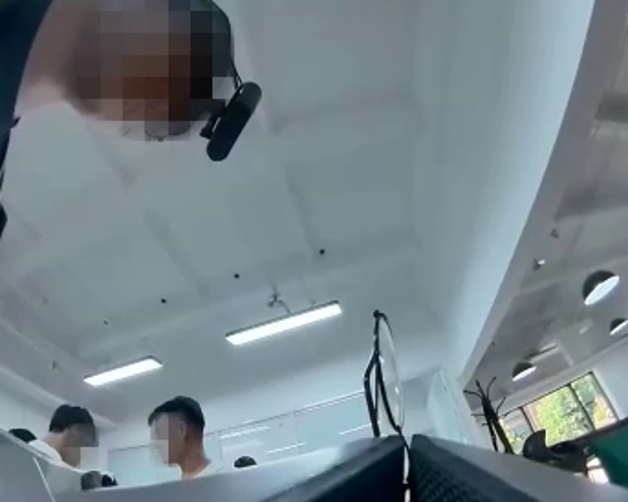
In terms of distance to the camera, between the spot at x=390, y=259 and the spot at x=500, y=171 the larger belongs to the spot at x=390, y=259.
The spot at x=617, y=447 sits 0.49 m from the camera.
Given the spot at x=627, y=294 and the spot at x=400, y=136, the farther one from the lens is the spot at x=627, y=294.
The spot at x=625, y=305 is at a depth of 3.36 m.
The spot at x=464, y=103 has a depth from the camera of 1.61 m.
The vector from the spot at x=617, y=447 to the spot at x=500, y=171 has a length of 1.60 m.
